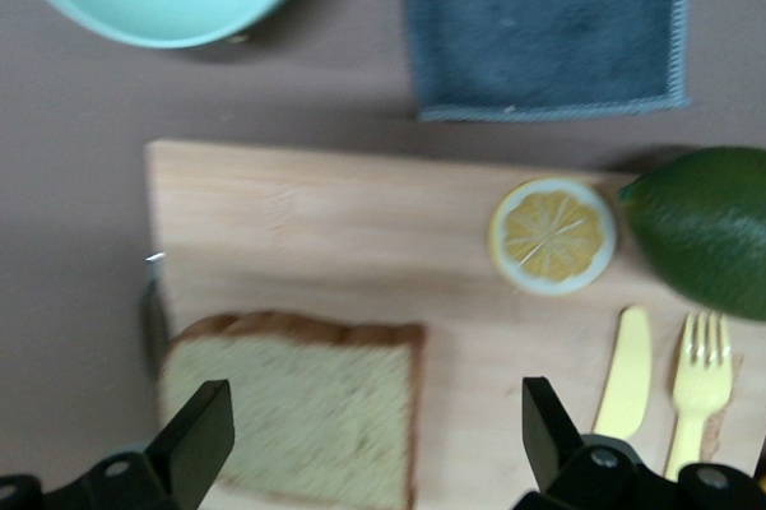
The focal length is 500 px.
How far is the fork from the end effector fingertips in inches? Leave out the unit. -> 6.8
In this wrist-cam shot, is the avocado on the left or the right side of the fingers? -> right
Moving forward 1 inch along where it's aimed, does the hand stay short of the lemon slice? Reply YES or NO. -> YES
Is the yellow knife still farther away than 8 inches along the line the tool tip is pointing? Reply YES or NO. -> NO
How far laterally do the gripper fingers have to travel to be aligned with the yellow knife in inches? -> 4.8 right
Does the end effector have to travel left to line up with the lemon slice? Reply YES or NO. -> NO
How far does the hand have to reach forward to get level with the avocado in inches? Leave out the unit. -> 0.5
